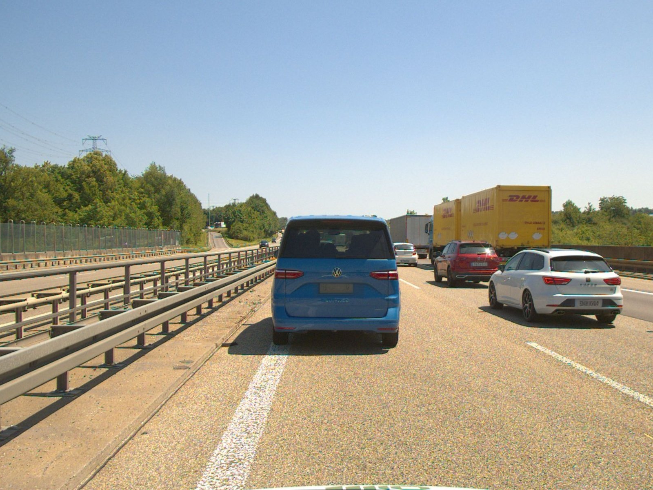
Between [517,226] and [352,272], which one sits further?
[517,226]

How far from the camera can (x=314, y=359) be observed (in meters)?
8.61

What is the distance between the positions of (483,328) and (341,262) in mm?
3837

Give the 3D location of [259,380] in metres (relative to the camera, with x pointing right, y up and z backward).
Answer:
(-0.73, -1.41, -7.26)

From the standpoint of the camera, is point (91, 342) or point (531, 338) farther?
point (531, 338)

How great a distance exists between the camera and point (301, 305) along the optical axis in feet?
30.1

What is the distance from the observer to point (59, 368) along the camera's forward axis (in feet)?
16.7

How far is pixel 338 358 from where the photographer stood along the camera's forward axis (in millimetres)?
8711

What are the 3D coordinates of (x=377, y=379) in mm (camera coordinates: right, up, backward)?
(572, -1435, -7386)

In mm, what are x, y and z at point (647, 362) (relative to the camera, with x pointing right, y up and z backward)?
(4243, -1480, -8613)

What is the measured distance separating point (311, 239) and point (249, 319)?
3962 millimetres

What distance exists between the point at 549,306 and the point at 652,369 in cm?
443

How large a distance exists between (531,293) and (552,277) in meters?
0.81

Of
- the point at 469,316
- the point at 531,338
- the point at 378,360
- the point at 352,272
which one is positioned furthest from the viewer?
the point at 469,316

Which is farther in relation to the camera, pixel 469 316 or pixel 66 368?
pixel 469 316

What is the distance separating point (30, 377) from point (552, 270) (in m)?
10.3

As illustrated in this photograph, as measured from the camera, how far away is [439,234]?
4378 cm

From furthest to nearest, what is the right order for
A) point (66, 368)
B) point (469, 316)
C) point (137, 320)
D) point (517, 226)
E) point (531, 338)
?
point (517, 226) → point (469, 316) → point (531, 338) → point (137, 320) → point (66, 368)

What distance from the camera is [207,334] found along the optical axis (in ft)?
33.6

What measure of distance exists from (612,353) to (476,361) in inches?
87.9

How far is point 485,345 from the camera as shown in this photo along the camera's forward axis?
972 cm

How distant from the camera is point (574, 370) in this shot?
802cm

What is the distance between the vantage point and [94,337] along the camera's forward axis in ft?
20.0
